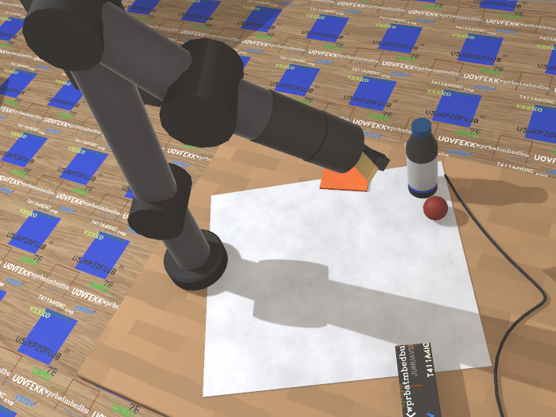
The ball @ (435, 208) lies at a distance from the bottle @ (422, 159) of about 84 mm.
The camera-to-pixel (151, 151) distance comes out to 796 mm.
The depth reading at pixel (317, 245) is 1030 mm.
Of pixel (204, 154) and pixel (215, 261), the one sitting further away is pixel (204, 154).
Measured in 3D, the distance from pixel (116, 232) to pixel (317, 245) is 1137 mm.
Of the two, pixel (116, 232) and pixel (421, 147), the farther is pixel (116, 232).
